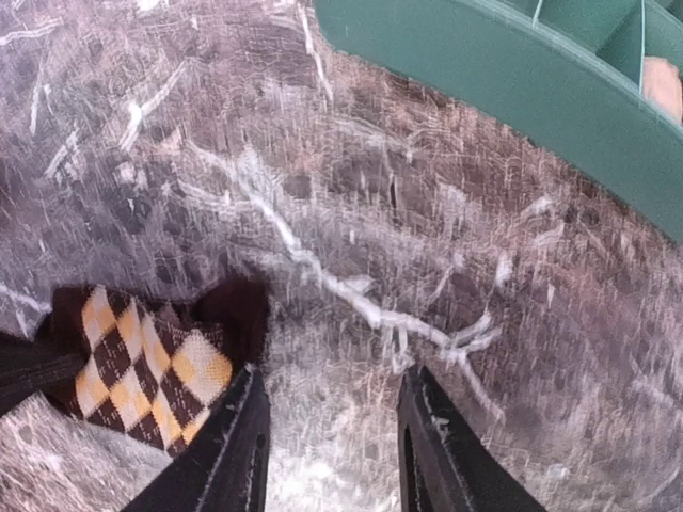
- What's the range from the camera to the surface at (337, 416)?
Options: 89 millimetres | 583 millimetres | 312 millimetres | 167 millimetres
- 167 millimetres
- What's the range from the camera to the surface at (24, 350)?
Options: 58 millimetres | 133 millimetres | 201 millimetres | 88 millimetres
- 133 millimetres
- What's the range from the camera to the surface at (519, 411)?
Options: 160 millimetres | 108 millimetres
- 160 millimetres
- What's the range from the camera to the surface at (413, 102)?
Options: 354 millimetres | 54 millimetres | 190 millimetres | 102 millimetres
- 190 millimetres
- What's the range from the camera to the surface at (623, 188)?
Options: 155 millimetres | 285 millimetres
- 155 millimetres
- What's the range from the camera to the surface at (131, 481)?
Options: 622 millimetres | 323 millimetres | 87 millimetres | 167 millimetres
- 167 millimetres
